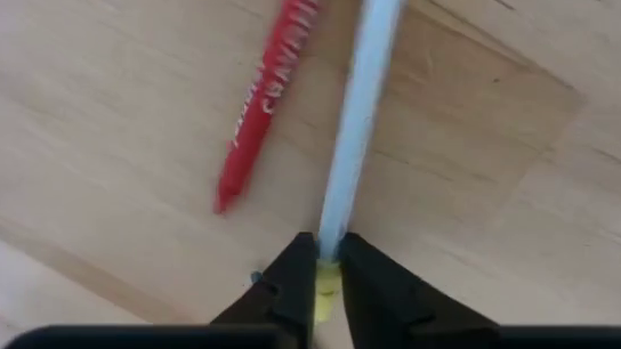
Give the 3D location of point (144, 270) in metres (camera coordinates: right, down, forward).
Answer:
(-0.060, 0.035, 0.131)

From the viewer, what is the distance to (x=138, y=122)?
10.8 cm

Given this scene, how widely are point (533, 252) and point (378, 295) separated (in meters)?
0.053

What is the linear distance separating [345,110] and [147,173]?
66mm

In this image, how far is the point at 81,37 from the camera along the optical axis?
102mm

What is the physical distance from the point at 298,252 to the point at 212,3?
0.065 metres

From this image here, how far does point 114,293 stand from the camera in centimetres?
13.9

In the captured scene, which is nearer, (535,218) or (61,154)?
(535,218)

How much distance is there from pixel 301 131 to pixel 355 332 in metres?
0.052

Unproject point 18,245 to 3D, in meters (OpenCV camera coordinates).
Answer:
(-0.116, 0.028, 0.140)

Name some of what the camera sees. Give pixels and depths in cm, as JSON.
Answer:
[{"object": "red crayon", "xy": [266, 90], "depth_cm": 9.4}, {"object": "slim white stick", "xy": [355, 113], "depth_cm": 9.1}]

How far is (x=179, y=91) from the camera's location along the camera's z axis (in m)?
0.102

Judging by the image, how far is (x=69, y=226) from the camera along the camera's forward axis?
0.131 meters

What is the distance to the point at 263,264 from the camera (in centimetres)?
11.8

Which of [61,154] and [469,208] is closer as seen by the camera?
[469,208]

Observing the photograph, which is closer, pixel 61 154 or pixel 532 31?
pixel 532 31

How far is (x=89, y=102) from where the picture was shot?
0.109 metres

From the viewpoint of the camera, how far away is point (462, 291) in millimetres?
107
